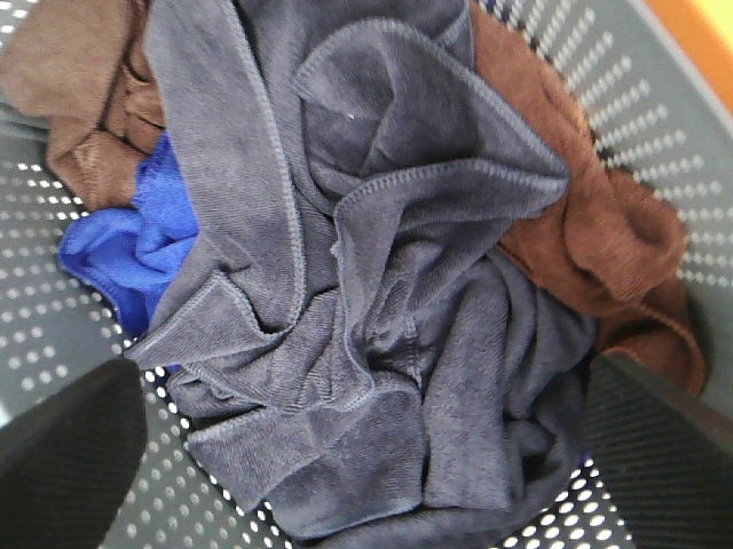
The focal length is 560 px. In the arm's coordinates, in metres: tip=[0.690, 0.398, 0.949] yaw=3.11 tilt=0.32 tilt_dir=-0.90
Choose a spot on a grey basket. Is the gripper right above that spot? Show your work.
Grey basket: at (34, 321)
Where the gripper would land: (428, 274)
Error right in the image: about -0.168 m
Error up in the image: about -0.020 m
Image right, in the arm's axes = (cos(yaw), sin(yaw)) = (cos(3.11), sin(3.11)) = (-1.000, 0.032)
Image up, in the arm's axes = (-sin(yaw), cos(yaw)) = (-0.032, -1.000)
Move = error right * image right + error up * image up = -0.168 * (-1.000, 0.032) + (-0.020) * (-0.032, -1.000) = (0.169, 0.015) m
New position = tip + move = (0.690, 0.398) + (0.169, 0.015) = (0.859, 0.413) m
Length of the move = sqrt(0.169^2 + 0.015^2) = 0.170 m
Lined up (within 0.02 m)? 0.170 >= 0.02, so no
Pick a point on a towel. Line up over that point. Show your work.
Towel: at (378, 310)
Where the gripper would land: (428, 274)
Error right in the image: about -0.023 m
Error up in the image: about -0.018 m
Image right, in the arm's axes = (cos(yaw), sin(yaw)) = (cos(3.11), sin(3.11)) = (-1.000, 0.032)
Image up, in the arm's axes = (-sin(yaw), cos(yaw)) = (-0.032, -1.000)
Move = error right * image right + error up * image up = -0.023 * (-1.000, 0.032) + (-0.018) * (-0.032, -1.000) = (0.024, 0.017) m
New position = tip + move = (0.690, 0.398) + (0.024, 0.017) = (0.714, 0.415) m
Length of the move = sqrt(0.024^2 + 0.017^2) = 0.029 m
Lined up to begin with (within 0.02 m)? 0.029 >= 0.02, so no
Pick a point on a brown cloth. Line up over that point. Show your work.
Brown cloth: at (573, 216)
Where the gripper would land: (428, 274)
Error right in the image: about 0.063 m
Error up in the image: about 0.033 m
Image right, in the arm's axes = (cos(yaw), sin(yaw)) = (cos(3.11), sin(3.11)) = (-1.000, 0.032)
Image up, in the arm's axes = (-sin(yaw), cos(yaw)) = (-0.032, -1.000)
Move = error right * image right + error up * image up = 0.063 * (-1.000, 0.032) + 0.033 * (-0.032, -1.000) = (-0.064, -0.031) m
New position = tip + move = (0.690, 0.398) + (-0.064, -0.031) = (0.626, 0.367) m
Length of the move = sqrt((-0.064)^2 + (-0.031)^2) = 0.071 m
Lined up to begin with (within 0.02 m)? 0.071 >= 0.02, so no
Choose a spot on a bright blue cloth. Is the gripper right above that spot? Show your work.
Bright blue cloth: at (127, 251)
Where the gripper would land: (428, 274)
Error right in the image: about -0.154 m
Error up in the image: about 0.007 m
Image right, in the arm's axes = (cos(yaw), sin(yaw)) = (cos(3.11), sin(3.11)) = (-1.000, 0.032)
Image up, in the arm's axes = (-sin(yaw), cos(yaw)) = (-0.032, -1.000)
Move = error right * image right + error up * image up = -0.154 * (-1.000, 0.032) + 0.007 * (-0.032, -1.000) = (0.154, -0.012) m
New position = tip + move = (0.690, 0.398) + (0.154, -0.012) = (0.844, 0.386) m
Length of the move = sqrt(0.154^2 + (-0.012)^2) = 0.154 m
Lined up (within 0.02 m)? 0.154 >= 0.02, so no
